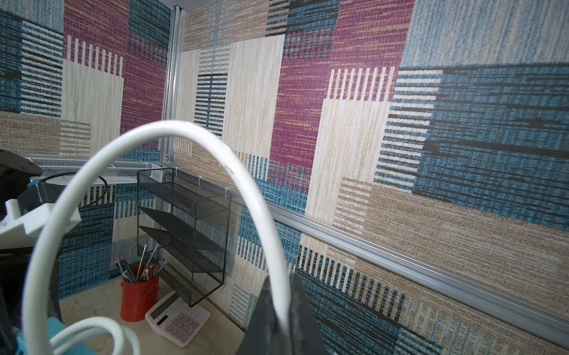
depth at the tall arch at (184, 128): 0.096 meters
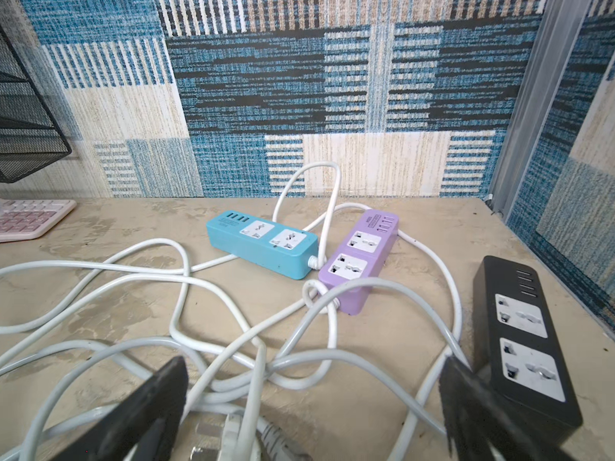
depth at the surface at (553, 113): 0.363 meters
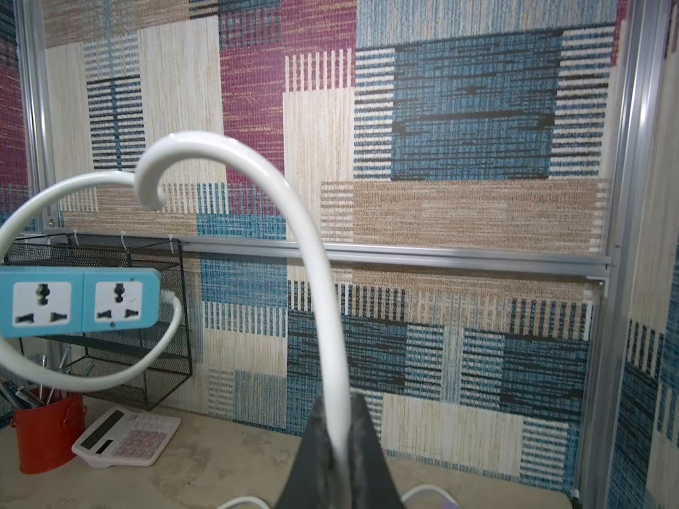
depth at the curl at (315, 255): 0.085 meters
